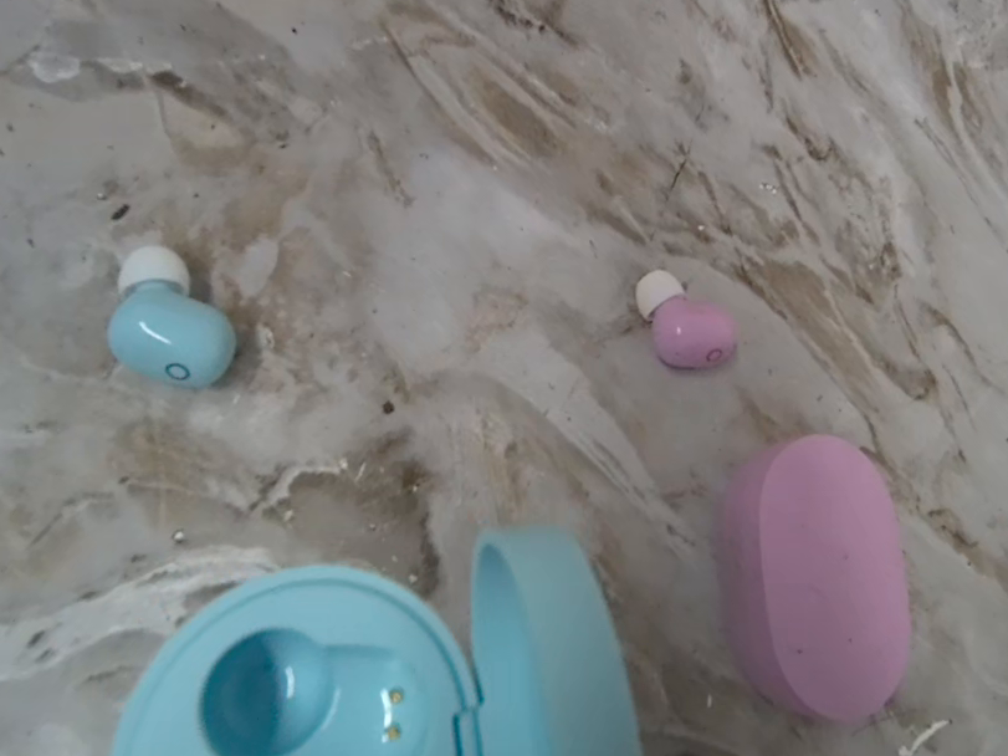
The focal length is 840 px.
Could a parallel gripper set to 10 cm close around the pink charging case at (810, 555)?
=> Yes.
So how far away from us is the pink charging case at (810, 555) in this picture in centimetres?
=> The range from the camera to the pink charging case at (810, 555) is 18.8 cm.
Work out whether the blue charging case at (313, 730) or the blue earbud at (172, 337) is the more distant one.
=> Between the blue charging case at (313, 730) and the blue earbud at (172, 337), the object deeper in the scene is the blue earbud.
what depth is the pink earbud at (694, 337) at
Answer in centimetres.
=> The depth of the pink earbud at (694, 337) is 20.4 cm.
